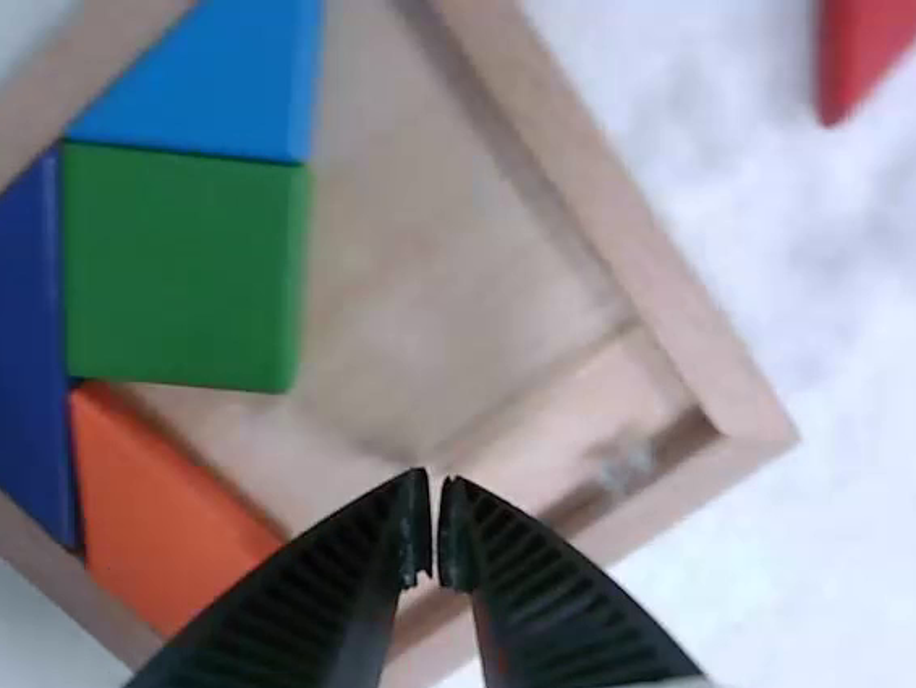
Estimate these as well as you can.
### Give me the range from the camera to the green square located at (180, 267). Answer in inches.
Somewhere near 4 in.

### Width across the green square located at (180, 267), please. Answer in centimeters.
Around 3 cm across.

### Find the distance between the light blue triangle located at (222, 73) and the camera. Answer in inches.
The depth is 4 in.

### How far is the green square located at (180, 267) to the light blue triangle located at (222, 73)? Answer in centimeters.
3 cm or so.

